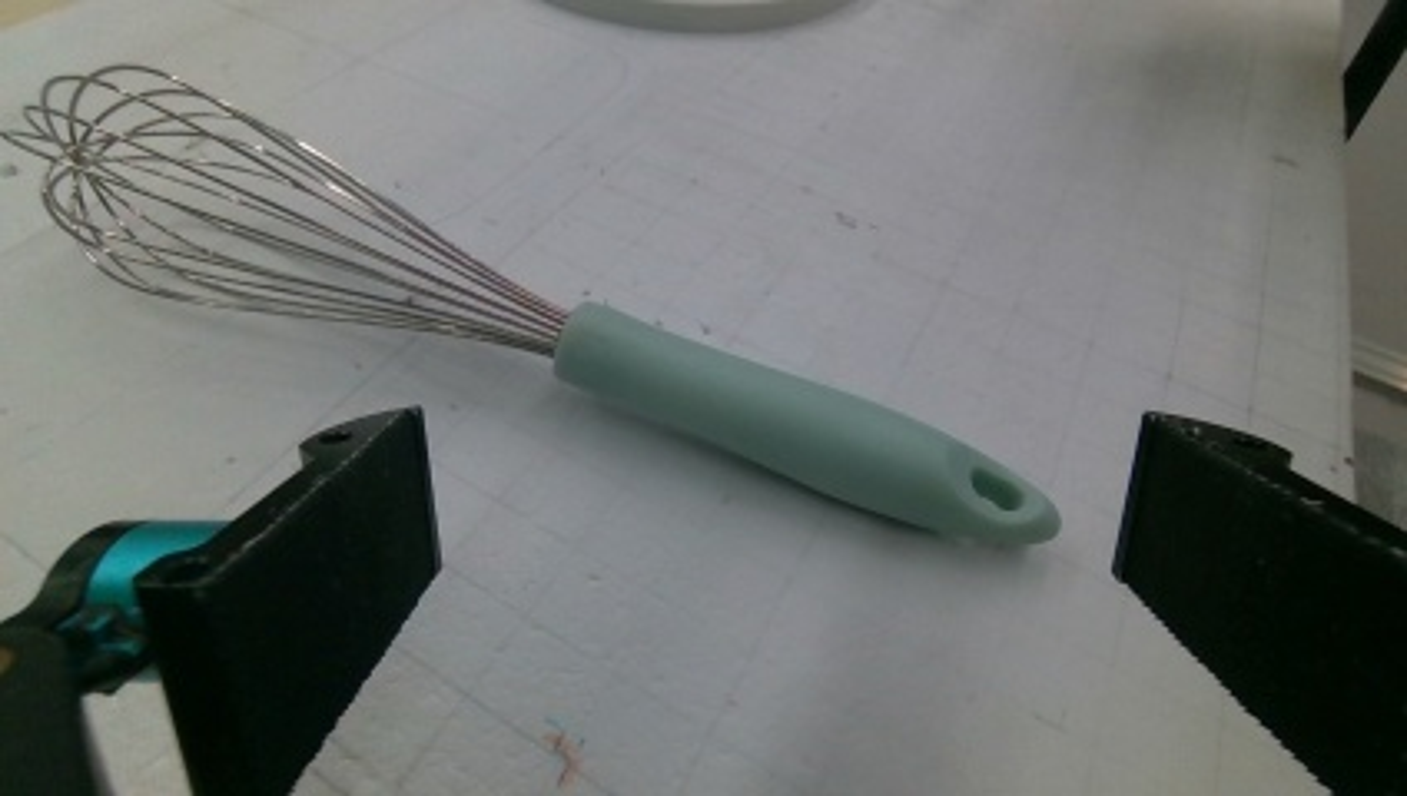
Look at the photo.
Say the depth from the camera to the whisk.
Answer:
Its depth is about 235mm.
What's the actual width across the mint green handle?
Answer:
Best guess: 23mm.
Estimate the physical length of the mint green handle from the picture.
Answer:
around 128mm
